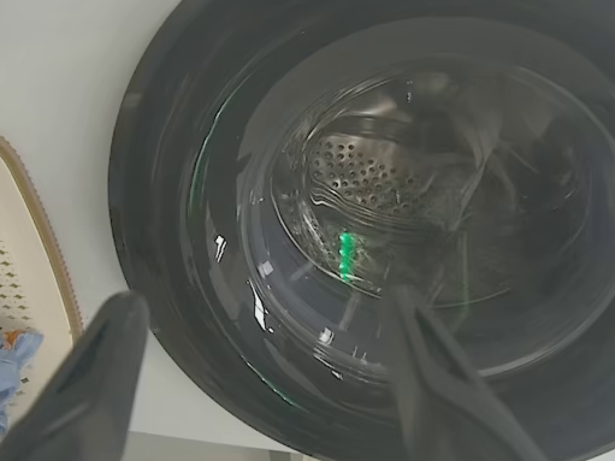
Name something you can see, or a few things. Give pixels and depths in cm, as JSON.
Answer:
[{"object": "door", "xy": [593, 80], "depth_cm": 37.9}]

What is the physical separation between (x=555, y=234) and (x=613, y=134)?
10.1 centimetres

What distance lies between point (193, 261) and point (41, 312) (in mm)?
178

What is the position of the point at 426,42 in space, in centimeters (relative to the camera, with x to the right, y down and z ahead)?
(7.7, -12.2, 38.5)

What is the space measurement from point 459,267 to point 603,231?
0.121 metres

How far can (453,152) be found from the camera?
484 mm

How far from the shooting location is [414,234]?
0.532 metres

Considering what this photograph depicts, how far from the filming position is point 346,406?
0.542m

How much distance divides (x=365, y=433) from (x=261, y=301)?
6.06 inches

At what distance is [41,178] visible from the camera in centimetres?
48.4

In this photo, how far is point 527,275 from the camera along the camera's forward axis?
50.2 cm

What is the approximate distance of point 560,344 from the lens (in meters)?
0.492

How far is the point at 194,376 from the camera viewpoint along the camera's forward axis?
0.531 m

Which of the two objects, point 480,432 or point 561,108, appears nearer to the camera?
point 480,432

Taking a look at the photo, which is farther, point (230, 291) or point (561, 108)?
point (230, 291)

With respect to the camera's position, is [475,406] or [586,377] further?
[586,377]

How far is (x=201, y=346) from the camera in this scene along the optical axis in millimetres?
512

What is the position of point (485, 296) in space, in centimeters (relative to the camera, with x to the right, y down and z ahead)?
(15.3, 5.8, 52.6)
